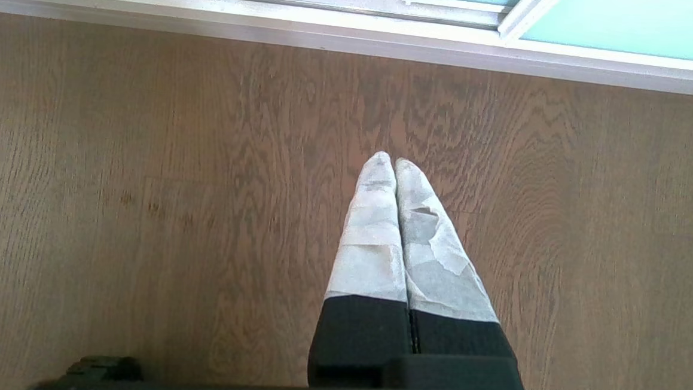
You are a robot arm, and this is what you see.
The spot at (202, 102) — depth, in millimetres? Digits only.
585
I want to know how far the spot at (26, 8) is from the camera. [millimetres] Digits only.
566
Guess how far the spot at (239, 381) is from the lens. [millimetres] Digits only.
593
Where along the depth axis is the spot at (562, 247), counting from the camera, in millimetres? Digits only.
599
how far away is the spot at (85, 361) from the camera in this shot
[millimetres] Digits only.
522
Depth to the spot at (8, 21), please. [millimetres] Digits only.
584
